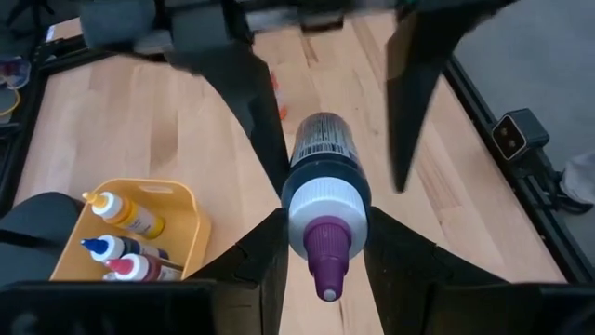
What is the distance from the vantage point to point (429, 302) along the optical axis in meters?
0.060

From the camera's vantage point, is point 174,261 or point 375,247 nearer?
point 375,247

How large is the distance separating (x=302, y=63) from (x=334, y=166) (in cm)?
43.8

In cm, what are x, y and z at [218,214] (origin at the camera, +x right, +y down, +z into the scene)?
(-11.3, 6.0, 41.1)

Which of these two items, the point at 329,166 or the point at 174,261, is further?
the point at 174,261

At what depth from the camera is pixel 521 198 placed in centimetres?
34.9

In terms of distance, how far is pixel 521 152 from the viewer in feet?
1.096

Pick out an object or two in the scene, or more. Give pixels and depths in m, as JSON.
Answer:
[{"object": "dark food coloring bottle", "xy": [321, 159], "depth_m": 0.113}]

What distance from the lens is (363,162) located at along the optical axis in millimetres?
406

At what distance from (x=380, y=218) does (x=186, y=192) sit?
302 mm

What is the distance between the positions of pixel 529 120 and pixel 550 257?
14.9 centimetres

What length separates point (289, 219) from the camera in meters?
0.096

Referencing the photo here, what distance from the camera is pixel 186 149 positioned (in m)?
0.472

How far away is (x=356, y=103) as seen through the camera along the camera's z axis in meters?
0.451

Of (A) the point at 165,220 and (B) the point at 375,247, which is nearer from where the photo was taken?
(B) the point at 375,247

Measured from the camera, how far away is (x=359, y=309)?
328 millimetres

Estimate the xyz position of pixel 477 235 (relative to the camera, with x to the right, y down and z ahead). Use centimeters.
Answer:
(20.1, 7.4, 34.0)

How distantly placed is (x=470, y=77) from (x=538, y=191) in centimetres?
18.7
